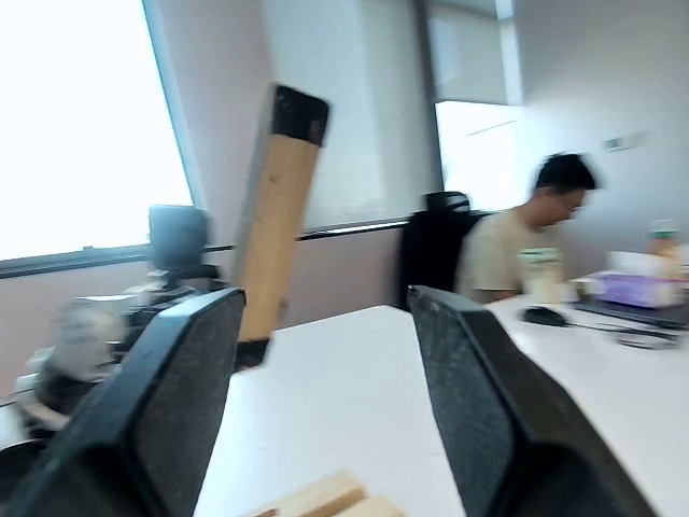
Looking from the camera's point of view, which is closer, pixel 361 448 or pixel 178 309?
pixel 178 309

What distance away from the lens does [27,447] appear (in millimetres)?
267

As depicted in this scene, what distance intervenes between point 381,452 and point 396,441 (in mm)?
28

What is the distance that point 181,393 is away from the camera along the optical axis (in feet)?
0.215

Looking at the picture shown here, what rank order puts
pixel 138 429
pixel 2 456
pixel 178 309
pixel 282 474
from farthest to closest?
1. pixel 282 474
2. pixel 2 456
3. pixel 178 309
4. pixel 138 429

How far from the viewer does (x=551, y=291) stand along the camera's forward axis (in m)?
0.871

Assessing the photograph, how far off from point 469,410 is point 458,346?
0.042 feet

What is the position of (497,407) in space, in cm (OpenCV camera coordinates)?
(2.7, 2.2, 5.6)

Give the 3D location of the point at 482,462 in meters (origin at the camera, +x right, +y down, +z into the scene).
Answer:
(0.027, 0.035, 0.061)

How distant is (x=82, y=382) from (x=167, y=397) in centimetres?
29.9

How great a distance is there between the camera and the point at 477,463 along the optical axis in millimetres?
63

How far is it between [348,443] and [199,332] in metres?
0.412

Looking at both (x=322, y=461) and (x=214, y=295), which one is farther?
(x=322, y=461)

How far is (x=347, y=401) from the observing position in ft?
1.718

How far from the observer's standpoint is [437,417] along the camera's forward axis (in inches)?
3.21

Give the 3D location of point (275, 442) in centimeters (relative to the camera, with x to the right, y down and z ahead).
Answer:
(-8.8, 22.4, 44.5)

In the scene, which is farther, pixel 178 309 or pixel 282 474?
pixel 282 474

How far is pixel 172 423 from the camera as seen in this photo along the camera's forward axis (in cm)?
6.3

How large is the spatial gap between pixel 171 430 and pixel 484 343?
63mm

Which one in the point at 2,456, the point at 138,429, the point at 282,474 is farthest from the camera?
the point at 282,474

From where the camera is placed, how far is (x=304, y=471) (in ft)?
1.278

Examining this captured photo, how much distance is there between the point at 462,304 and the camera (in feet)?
0.255

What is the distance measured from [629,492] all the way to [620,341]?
786 millimetres
